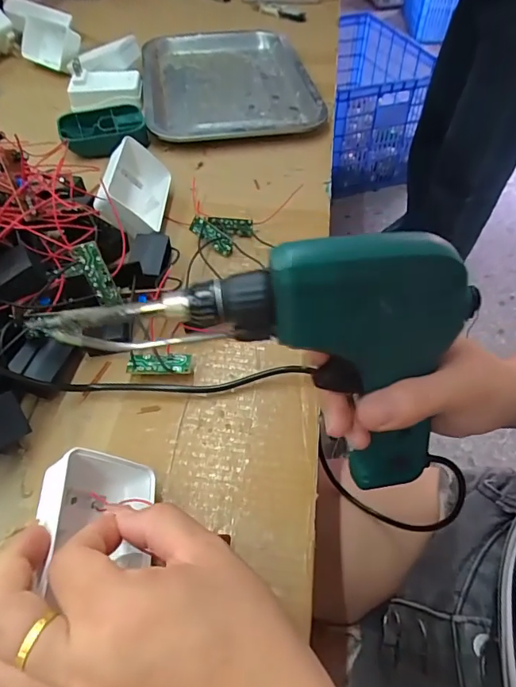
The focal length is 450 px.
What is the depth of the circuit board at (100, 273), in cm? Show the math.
Edges: (81, 243), (112, 306)
Actual size ≈ 4.7 cm
Size in pixels = √((112 - 81)² + (306 - 243)²) = 70 px
Distance = focal length × actual size / size in pixels = 450 × 4.7 / 70 = 30.2 cm
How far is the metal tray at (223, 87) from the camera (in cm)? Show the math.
Edges: (143, 110), (321, 96)
Actual size ≈ 23.5 cm
Size in pixels = √((321 - 143)² + (110 - 96)²) = 179 px
Distance = focal length × actual size / size in pixels = 450 × 23.5 / 179 = 59.1 cm
